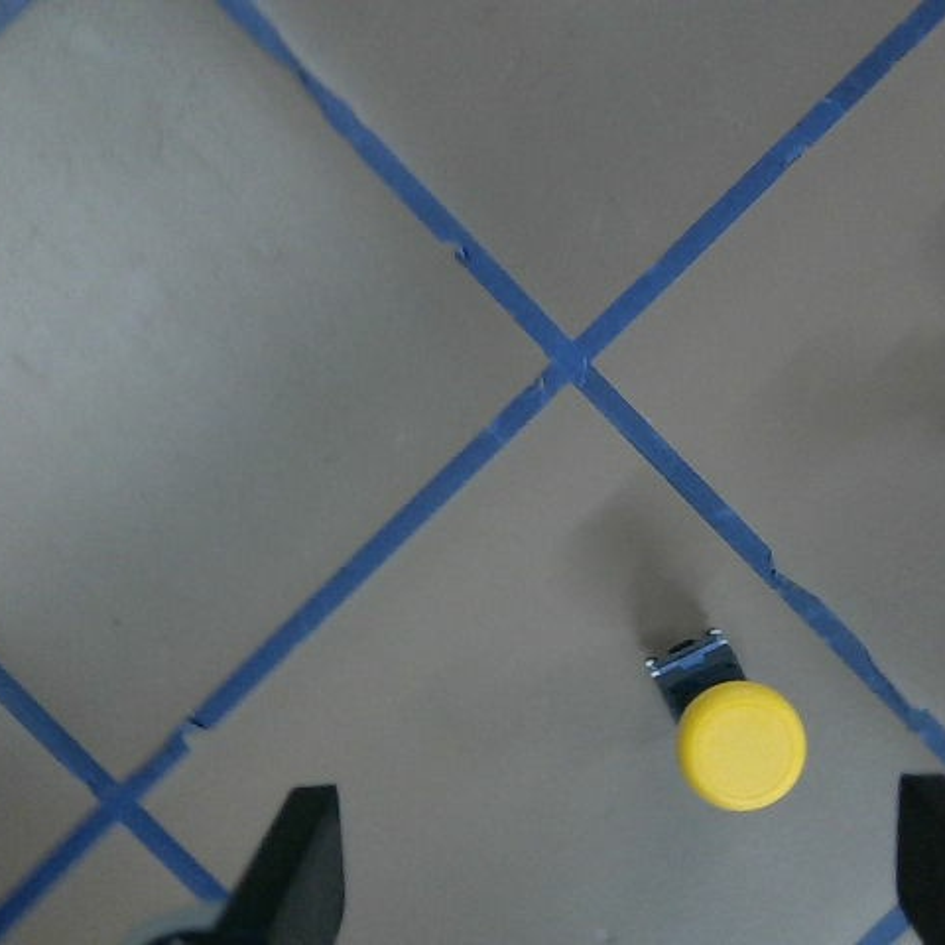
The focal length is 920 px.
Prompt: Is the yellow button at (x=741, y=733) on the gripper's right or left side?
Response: Right.

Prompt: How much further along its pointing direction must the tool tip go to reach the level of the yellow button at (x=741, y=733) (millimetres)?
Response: Approximately 116 millimetres.

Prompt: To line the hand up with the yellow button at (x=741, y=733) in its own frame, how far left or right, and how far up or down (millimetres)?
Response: 47 millimetres right; 35 millimetres down.

